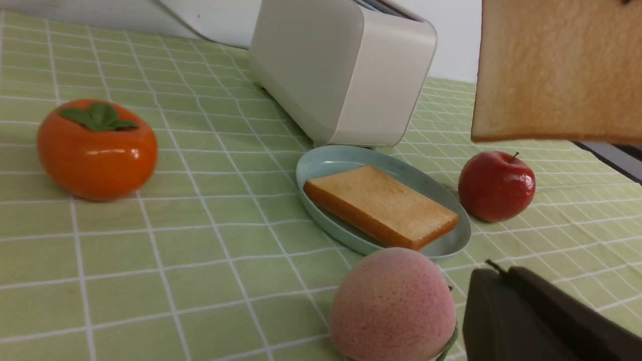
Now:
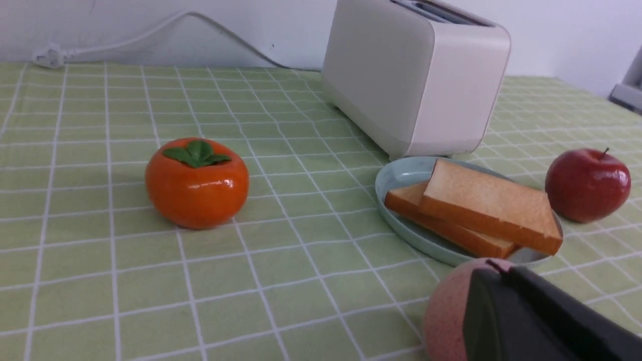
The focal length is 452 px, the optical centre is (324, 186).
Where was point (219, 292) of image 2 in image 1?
[114, 270]
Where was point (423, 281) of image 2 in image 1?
[335, 268]
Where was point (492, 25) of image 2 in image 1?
[420, 20]
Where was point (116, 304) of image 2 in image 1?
out of view
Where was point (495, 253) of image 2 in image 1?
[406, 245]
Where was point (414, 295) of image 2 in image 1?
[325, 282]
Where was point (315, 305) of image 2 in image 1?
[221, 288]
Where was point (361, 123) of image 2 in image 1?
[287, 106]
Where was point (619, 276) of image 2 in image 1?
hidden
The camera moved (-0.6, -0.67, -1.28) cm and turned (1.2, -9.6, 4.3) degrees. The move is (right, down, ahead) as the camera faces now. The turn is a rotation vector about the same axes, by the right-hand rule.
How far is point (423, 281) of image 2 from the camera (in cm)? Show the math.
In image 1: (335, 268)
Lens distortion: small
Corrected for the turn = (335, 268) rotated by (-1.2, 9.6, -4.3) degrees = (419, 276)
Disparity in y = 276 - 281 = -5 px, too small to triangulate
Depth ≈ 38.4 cm
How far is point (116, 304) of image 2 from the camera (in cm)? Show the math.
In image 1: out of view, so can't triangulate
Depth ≈ 31.0 cm
